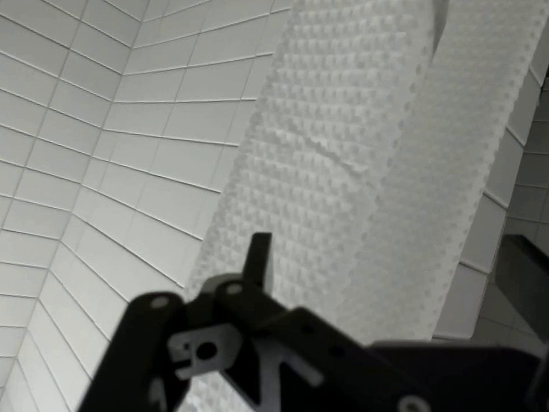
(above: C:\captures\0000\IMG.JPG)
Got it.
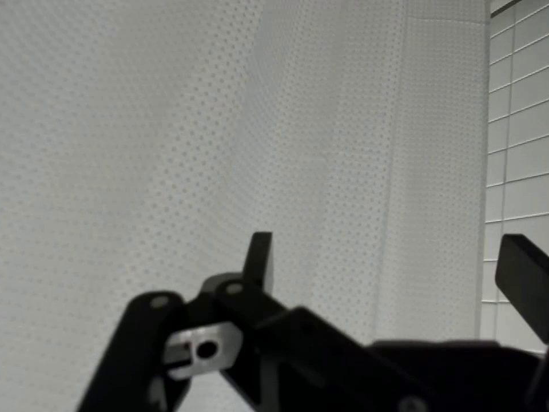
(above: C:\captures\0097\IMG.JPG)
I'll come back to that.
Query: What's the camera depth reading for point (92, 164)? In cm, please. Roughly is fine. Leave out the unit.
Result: 45
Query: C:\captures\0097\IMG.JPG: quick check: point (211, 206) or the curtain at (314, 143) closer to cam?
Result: point (211, 206)
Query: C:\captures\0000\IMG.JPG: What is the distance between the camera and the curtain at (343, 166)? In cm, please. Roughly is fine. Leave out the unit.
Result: 21
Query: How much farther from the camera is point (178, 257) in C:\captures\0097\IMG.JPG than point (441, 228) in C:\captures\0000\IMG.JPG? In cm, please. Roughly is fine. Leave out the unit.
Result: 20
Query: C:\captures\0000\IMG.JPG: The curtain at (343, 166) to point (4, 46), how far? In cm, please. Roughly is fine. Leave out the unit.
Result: 99
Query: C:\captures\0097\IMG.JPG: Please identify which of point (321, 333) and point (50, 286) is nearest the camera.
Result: point (321, 333)
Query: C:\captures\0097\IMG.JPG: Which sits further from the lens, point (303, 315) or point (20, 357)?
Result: point (20, 357)
